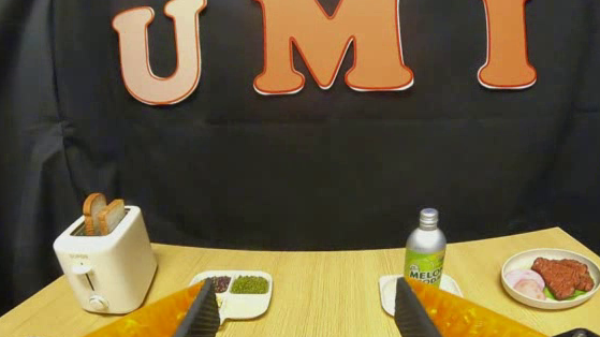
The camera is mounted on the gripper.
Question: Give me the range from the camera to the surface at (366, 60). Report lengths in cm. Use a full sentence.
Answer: The surface at (366, 60) is at a depth of 71.0 cm.

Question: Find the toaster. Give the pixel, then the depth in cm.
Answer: (105, 259), 45.9 cm

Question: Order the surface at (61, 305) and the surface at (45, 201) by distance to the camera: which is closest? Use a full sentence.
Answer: Looking at the surface at (61, 305) and the surface at (45, 201), what sits nearer the lens is the surface at (61, 305).

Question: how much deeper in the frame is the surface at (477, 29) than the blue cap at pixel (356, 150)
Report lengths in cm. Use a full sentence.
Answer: I don't see the blue cap anywhere in the frame.

